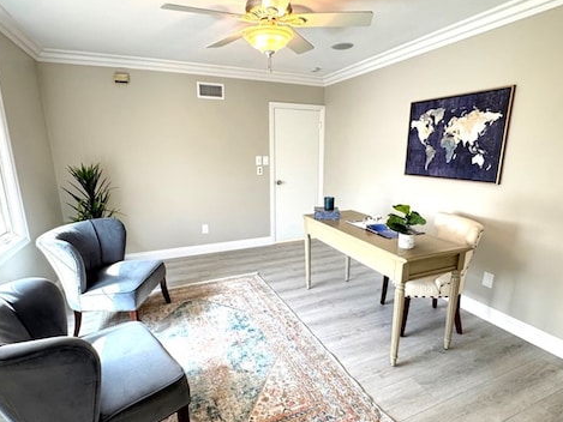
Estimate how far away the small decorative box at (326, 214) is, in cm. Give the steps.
Edges: (313, 212), (340, 215)
Physical size ≈ 25.0 cm
Apparent size = √((340 - 313)² + (215 - 212)²) = 27 px
Focal length ≈ 310 px
Depth = focal length · physical size / apparent size = 310 · 25.0 / 27 = 287.0 cm
